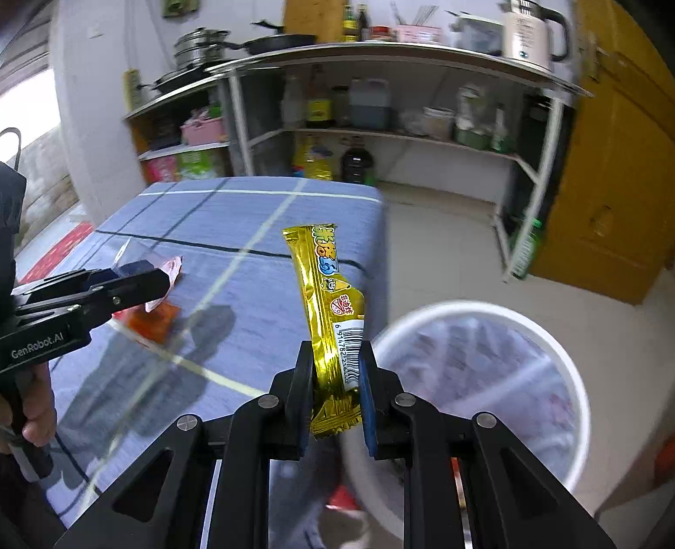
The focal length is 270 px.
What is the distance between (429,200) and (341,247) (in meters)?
1.048

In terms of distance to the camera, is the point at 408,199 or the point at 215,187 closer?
the point at 215,187

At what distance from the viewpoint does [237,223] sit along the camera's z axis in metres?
0.357

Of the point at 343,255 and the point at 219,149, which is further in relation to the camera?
the point at 219,149

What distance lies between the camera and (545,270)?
2.641 feet

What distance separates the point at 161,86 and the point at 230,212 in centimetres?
95.6

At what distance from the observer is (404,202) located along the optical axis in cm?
123.9

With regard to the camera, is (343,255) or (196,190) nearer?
(343,255)

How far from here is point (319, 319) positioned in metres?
0.111

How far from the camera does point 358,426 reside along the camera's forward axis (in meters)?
0.176

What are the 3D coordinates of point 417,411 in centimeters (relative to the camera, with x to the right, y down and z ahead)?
(2.4, 4.1, 7.0)

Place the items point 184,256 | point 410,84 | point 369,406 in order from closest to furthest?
1. point 369,406
2. point 184,256
3. point 410,84

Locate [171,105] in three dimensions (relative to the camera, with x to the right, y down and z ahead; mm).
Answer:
(-762, -797, 875)

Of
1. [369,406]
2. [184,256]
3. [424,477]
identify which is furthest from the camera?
[184,256]

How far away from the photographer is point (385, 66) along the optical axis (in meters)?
0.830

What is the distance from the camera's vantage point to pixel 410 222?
1.134 meters

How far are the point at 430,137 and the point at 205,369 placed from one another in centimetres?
101.0

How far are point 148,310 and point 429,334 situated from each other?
0.249 m

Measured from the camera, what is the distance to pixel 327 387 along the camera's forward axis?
0.099 m

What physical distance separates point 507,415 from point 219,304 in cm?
34.7

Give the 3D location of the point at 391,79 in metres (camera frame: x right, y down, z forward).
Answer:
(0.222, -0.801, 0.866)

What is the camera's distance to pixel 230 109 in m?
0.748

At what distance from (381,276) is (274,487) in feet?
1.019
